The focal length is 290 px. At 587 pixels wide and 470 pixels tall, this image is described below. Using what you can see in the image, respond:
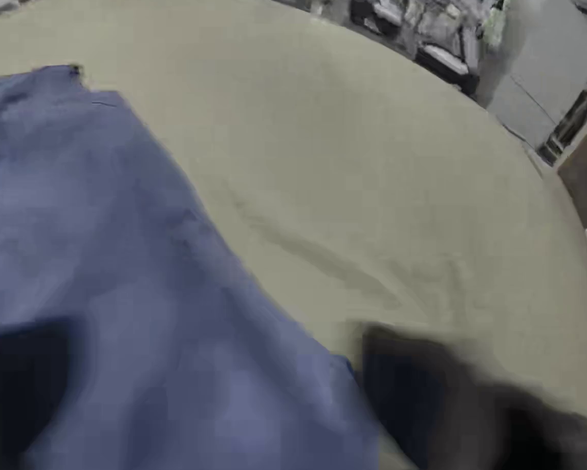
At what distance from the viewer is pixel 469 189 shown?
0.43 meters

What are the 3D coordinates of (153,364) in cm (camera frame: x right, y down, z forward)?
(-7.4, 7.7, 14.3)

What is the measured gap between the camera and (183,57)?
33.3 cm

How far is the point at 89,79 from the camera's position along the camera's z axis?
24.7 centimetres

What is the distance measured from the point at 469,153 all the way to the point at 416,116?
0.14 meters

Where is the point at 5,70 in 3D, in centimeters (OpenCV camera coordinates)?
(-36.2, -20.6, 19.9)

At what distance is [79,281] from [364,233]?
238 mm

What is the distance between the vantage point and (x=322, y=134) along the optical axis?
1.116 ft

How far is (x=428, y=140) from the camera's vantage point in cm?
46.7

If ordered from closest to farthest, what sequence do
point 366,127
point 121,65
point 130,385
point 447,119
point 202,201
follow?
point 130,385 < point 202,201 < point 121,65 < point 366,127 < point 447,119

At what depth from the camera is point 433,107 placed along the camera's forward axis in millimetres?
593

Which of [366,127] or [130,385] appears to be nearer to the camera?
[130,385]

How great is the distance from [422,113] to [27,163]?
2.103ft

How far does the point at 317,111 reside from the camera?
0.37 m

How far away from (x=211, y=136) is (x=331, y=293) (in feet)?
0.60

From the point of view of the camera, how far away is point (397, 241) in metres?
0.29

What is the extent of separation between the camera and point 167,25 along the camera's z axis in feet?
1.25

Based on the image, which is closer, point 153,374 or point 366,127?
point 153,374

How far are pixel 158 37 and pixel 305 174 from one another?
333 mm

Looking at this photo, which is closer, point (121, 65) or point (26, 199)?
point (26, 199)

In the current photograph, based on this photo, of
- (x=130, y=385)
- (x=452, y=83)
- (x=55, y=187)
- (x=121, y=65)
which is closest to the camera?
(x=130, y=385)

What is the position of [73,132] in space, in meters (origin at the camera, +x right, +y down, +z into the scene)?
(-0.181, -0.083, 0.183)

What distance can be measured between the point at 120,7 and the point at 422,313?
69.3cm
